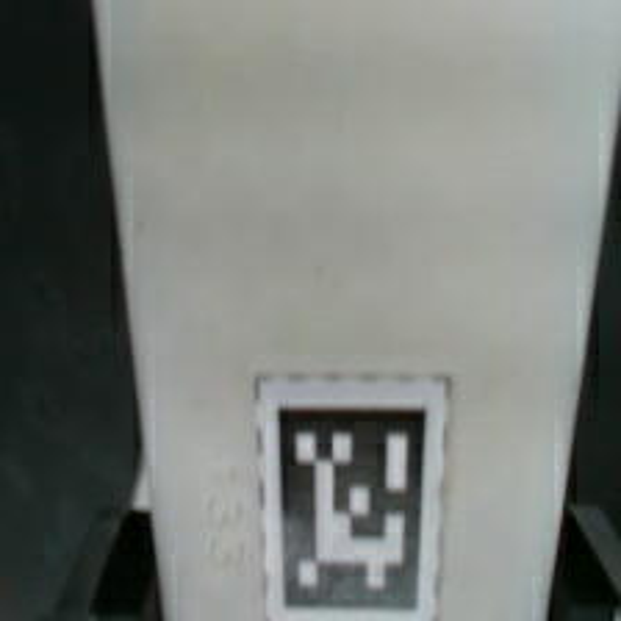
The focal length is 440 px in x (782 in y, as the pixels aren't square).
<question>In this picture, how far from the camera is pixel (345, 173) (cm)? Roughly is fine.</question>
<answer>5 centimeters.</answer>
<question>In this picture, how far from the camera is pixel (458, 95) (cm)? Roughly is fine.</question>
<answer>5 centimeters.</answer>
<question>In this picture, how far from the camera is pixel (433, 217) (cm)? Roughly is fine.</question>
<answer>5 centimeters.</answer>
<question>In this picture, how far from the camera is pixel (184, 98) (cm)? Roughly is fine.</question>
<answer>5 centimeters.</answer>
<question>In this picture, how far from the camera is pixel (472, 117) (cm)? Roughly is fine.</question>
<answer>5 centimeters.</answer>
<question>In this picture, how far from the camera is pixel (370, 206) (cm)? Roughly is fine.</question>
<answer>5 centimeters.</answer>
